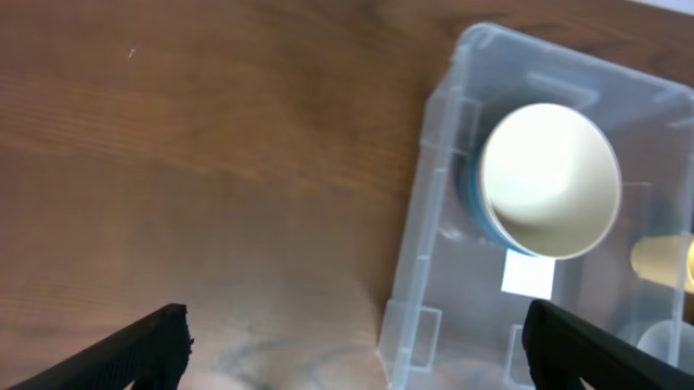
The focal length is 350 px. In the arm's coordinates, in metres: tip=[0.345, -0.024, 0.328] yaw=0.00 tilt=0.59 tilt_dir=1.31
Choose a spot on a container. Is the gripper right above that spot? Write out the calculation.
Container: at (449, 342)
Spot straight below the gripper: (299, 254)
Offset right in the image ≈ 0.193 m
Offset up in the image ≈ -0.113 m
Image right, in the arm's axes = (cos(yaw), sin(yaw)) = (cos(0.00), sin(0.00)) = (1.000, 0.000)
Image up, in the arm's axes = (-sin(yaw), cos(yaw)) = (0.000, 1.000)
Move = offset right * image right + offset up * image up = 0.193 * (1.000, 0.000) + (-0.113) * (0.000, 1.000) = (0.193, -0.113) m
New position = tip + move = (0.345, -0.024) + (0.193, -0.113) = (0.538, -0.137) m
Distance to move = sqrt(0.193^2 + (-0.113)^2) = 0.224 m
Lined up (within 0.02 m)? 0.224 >= 0.02, so no
